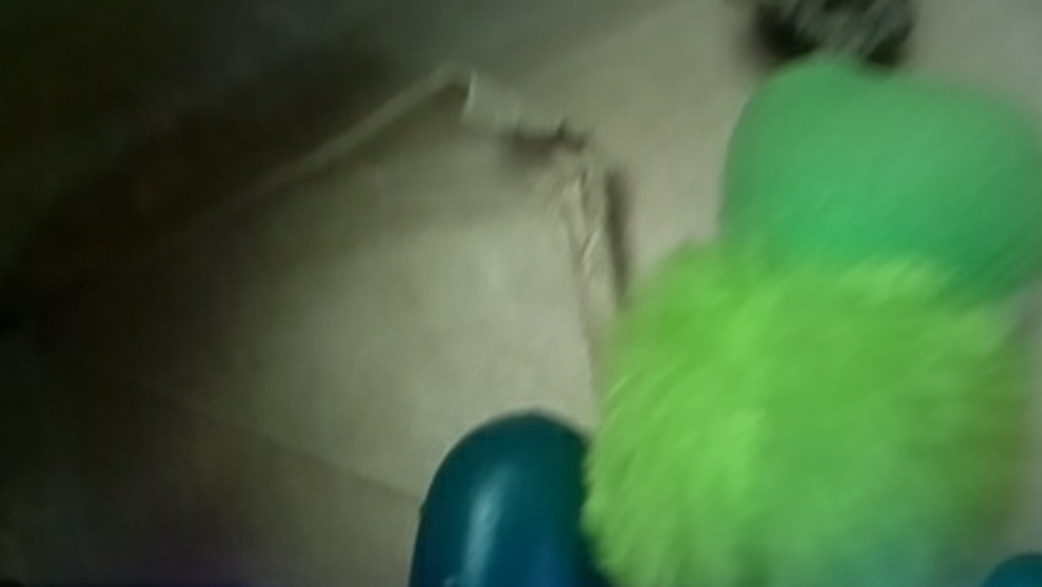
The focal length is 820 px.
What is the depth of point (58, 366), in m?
0.127
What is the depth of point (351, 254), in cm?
12.1
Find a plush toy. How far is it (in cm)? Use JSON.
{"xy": [806, 451], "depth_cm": 7.2}
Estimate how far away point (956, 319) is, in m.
0.075
